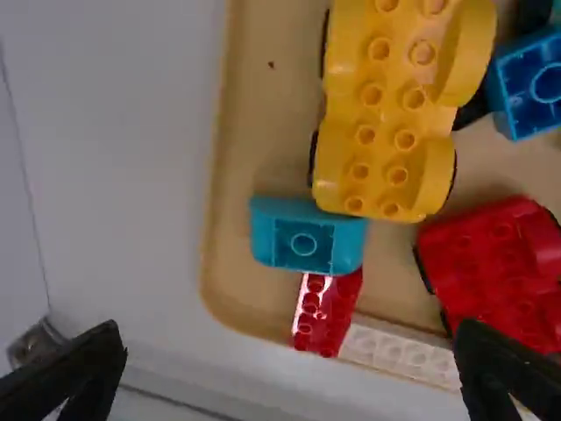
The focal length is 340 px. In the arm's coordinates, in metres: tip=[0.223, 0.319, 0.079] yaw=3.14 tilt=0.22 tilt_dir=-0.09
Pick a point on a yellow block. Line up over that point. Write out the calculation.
Yellow block: at (396, 83)
Where the gripper would land: (324, 216)
Error right in the image ≈ 0.026 m
Error up in the image ≈ 0.061 m
Image right, in the arm's axes = (cos(yaw), sin(yaw)) = (cos(3.14), sin(3.14)) = (-1.000, 0.002)
Image up, in the arm's axes = (-sin(yaw), cos(yaw)) = (-0.002, -1.000)
Move = error right × image right + error up × image up = 0.026 × (-1.000, 0.002) + 0.061 × (-0.002, -1.000) = (-0.026, -0.061) m
Target = tip + move = (0.223, 0.319) + (-0.026, -0.061) = (0.197, 0.258) m
Length of the move = √((-0.026)² + (-0.061)²) = 0.066 m
Lined up before moving (within 0.02 m)? 0.066 ≥ 0.02, so no
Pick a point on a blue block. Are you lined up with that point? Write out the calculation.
Blue block: at (299, 237)
Where the gripper would land: (324, 216)
Error right in the image ≈ -0.013 m
Error up in the image ≈ -0.015 m
Image right, in the arm's axes = (cos(yaw), sin(yaw)) = (cos(3.14), sin(3.14)) = (-1.000, 0.002)
Image up, in the arm's axes = (-sin(yaw), cos(yaw)) = (-0.002, -1.000)
Move = error right × image right + error up × image up = -0.013 × (-1.000, 0.002) + (-0.015) × (-0.002, -1.000) = (0.013, 0.015) m
Target = tip + move = (0.223, 0.319) + (0.013, 0.015) = (0.236, 0.334) m
Length of the move = √(0.013² + 0.015²) = 0.01985 m
Lined up (within 0.02 m)? 0.01985 < 0.02, so yes
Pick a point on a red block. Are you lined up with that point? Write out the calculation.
Red block: at (326, 304)
Where the gripper would land: (324, 216)
Error right in the image ≈ 0.002 m
Error up in the image ≈ -0.060 m
Image right, in the arm's axes = (cos(yaw), sin(yaw)) = (cos(3.14), sin(3.14)) = (-1.000, 0.002)
Image up, in the arm's axes = (-sin(yaw), cos(yaw)) = (-0.002, -1.000)
Move = error right × image right + error up × image up = 0.002 × (-1.000, 0.002) + (-0.060) × (-0.002, -1.000) = (-0.002, 0.060) m
Target = tip + move = (0.223, 0.319) + (-0.002, 0.060) = (0.221, 0.379) m
Length of the move = √((-0.002)² + 0.060²) = 0.060 m
Lined up (within 0.02 m)? 0.060 ≥ 0.02, so no
